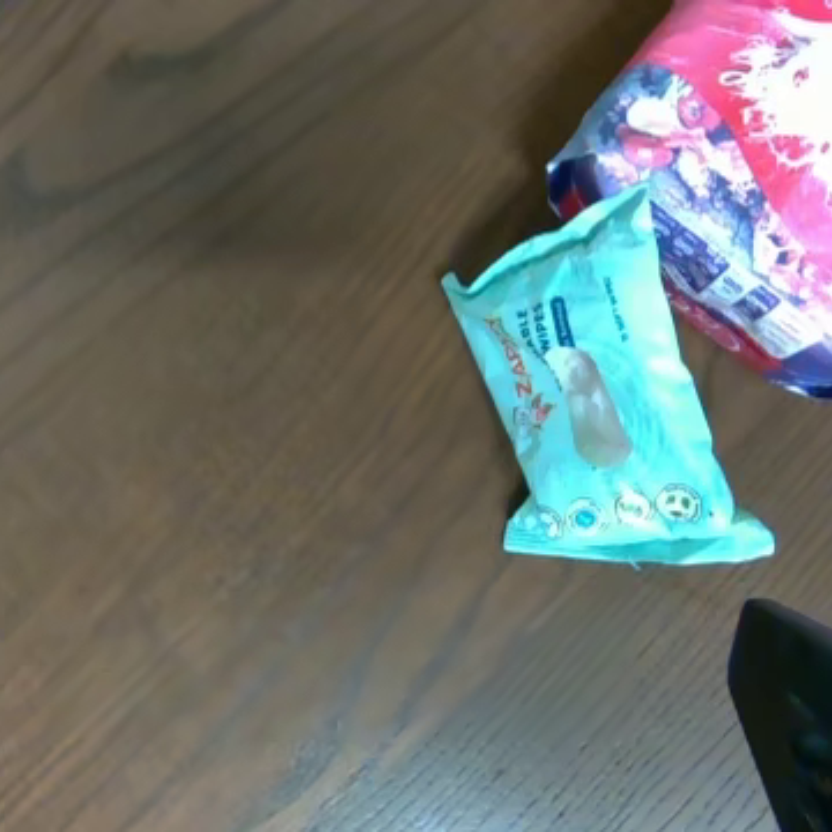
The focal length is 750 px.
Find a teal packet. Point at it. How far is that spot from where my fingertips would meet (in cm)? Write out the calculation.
Where the fingertips would meet: pixel (329, 688), depth ~ 9.5 cm
Teal packet: pixel (565, 313), depth ~ 25.1 cm
Forward = object depth - fingertip depth = 25.1 - 9.5 = 15.6 cm
Right of the fingertips ~ 7.9 cm
Down from the fingertips ~ -6.8 cm
Total distance = sqrt(forward**2 + right**2 + down**2) = sqrt(15.6**2 + 7.9**2 + (-6.8)**2) = 18.8 cm
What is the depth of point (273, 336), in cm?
30.2
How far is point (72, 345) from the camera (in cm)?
31.2
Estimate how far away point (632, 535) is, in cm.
24.4
